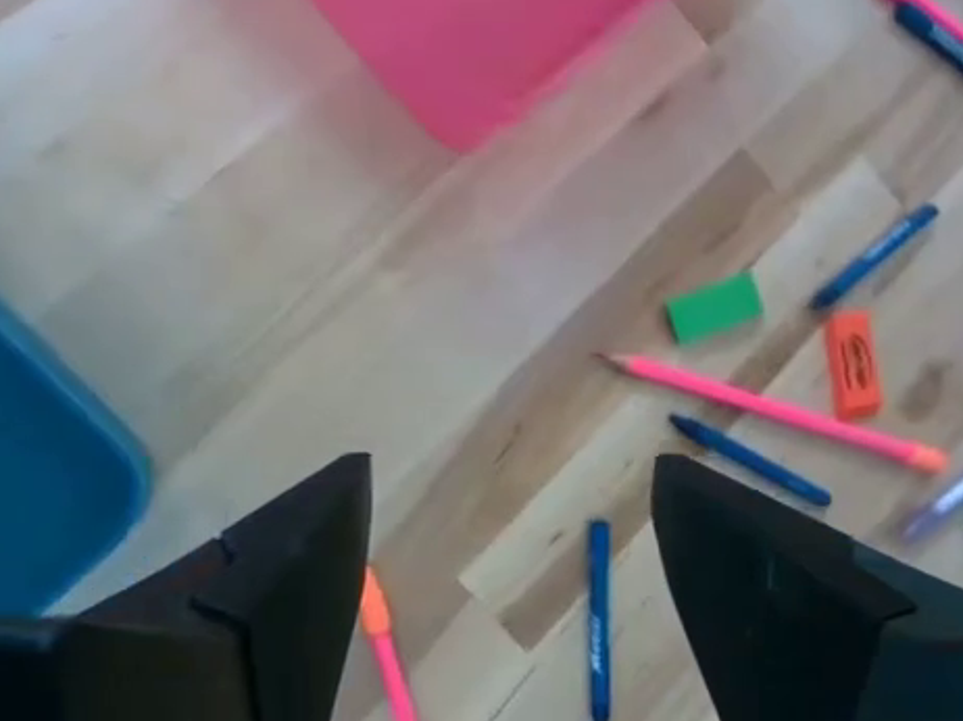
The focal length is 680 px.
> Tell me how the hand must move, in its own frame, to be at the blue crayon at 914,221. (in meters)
I can touch the blue crayon at 914,221 with my fingertips by moving 0.208 m right, 0.013 m up and 0.235 m forward.
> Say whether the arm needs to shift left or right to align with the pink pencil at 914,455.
To line up with the pink pencil at 914,455, the gripper must shift right.
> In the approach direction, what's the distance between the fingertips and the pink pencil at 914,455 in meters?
In the pointing direction, the distance still to close between the jaws and the pink pencil at 914,455 is 0.188 m.
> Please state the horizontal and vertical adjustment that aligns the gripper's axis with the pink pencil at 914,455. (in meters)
The alignment correction needed for the pink pencil at 914,455 in the tool frame is 0.202 m right and 0.090 m down.
